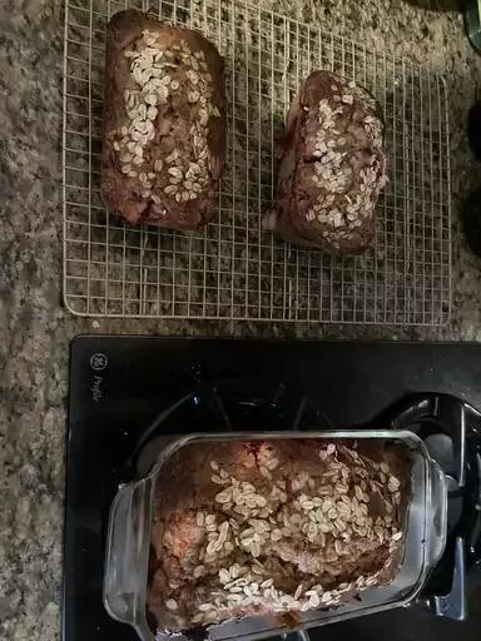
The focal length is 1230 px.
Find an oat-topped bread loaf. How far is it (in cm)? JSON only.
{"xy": [273, 527], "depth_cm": 96.1}
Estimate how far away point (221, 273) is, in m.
1.084
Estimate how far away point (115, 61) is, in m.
0.976
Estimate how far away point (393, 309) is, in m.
1.194
